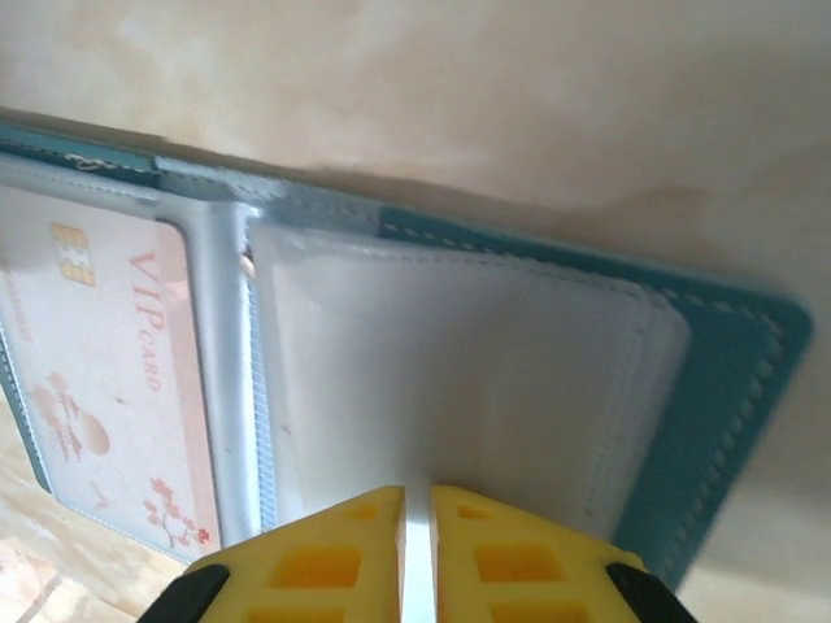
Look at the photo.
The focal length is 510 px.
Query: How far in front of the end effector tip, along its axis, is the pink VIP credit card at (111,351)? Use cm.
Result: 2.2 centimetres along the approach axis.
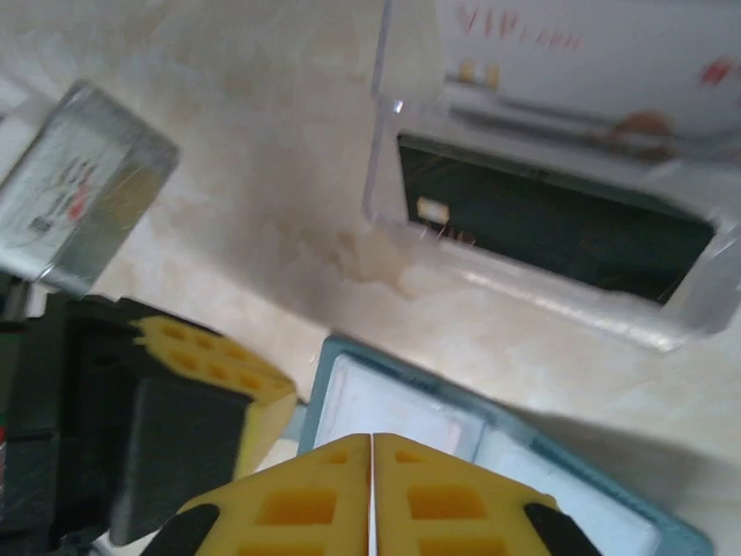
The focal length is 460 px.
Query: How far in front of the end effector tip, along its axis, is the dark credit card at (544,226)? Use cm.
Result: 5.8 centimetres along the approach axis.
